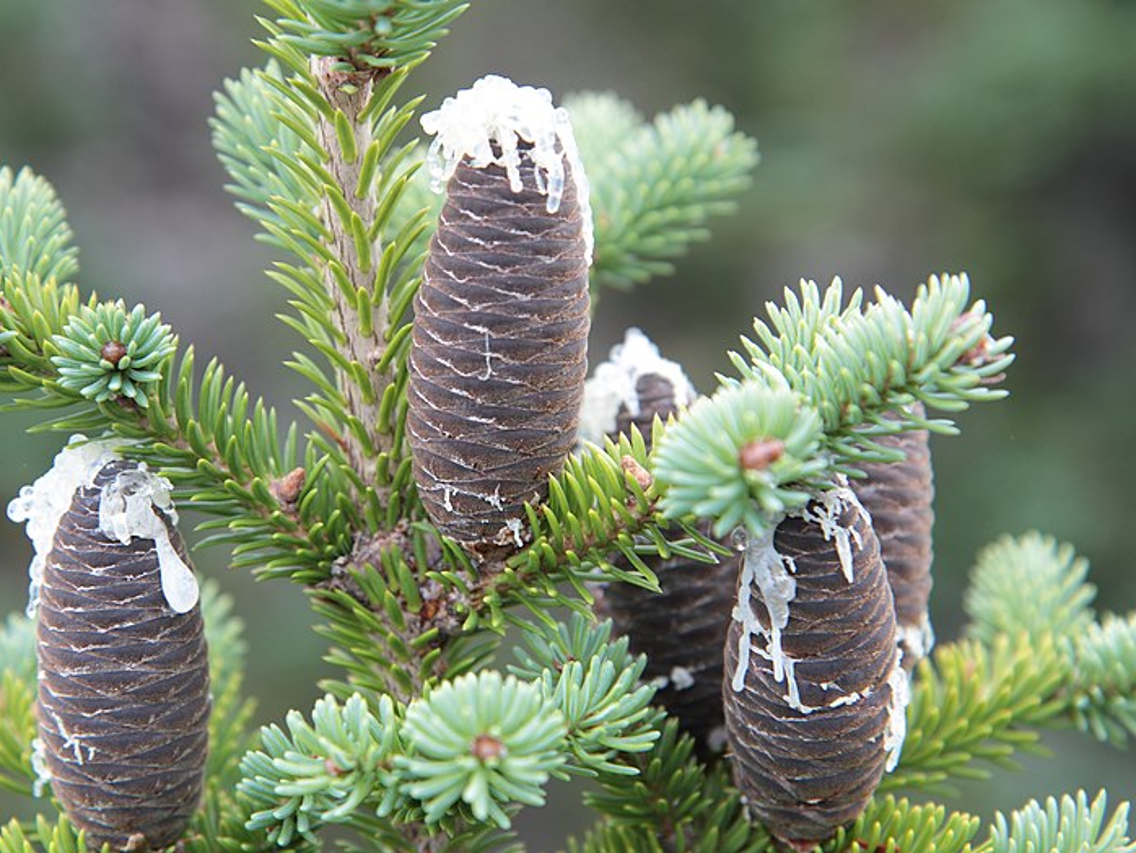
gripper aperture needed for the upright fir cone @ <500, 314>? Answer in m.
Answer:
I'd say 0.027 m.
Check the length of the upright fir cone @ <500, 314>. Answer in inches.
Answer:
It's 2.9 in long.
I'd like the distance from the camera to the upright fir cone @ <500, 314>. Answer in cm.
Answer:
About 28.0 cm from the camera.
